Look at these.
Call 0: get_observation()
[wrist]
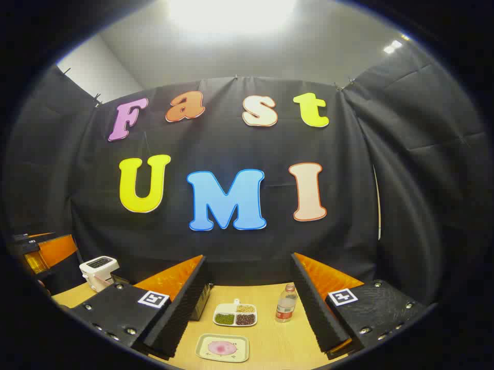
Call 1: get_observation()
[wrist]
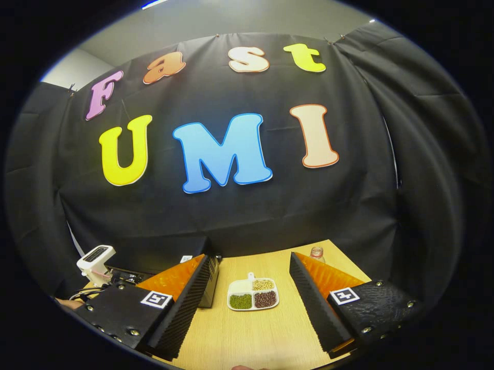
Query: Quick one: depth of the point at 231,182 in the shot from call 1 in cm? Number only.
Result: 55.5
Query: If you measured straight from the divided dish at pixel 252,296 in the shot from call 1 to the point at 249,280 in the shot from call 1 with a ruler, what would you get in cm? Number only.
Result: 7.2
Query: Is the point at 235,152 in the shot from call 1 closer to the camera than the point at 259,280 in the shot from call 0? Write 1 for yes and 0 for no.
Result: 1
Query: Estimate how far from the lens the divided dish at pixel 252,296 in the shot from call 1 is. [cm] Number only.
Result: 35.6
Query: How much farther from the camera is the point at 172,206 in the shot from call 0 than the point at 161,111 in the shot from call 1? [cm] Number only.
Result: 14.0
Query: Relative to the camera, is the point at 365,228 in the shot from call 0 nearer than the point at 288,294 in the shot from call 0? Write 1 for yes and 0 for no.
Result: 0
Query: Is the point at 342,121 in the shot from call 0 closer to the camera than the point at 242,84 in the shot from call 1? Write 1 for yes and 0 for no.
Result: 0
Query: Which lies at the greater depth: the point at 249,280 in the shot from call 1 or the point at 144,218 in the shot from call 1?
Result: point at 144,218 in the shot from call 1
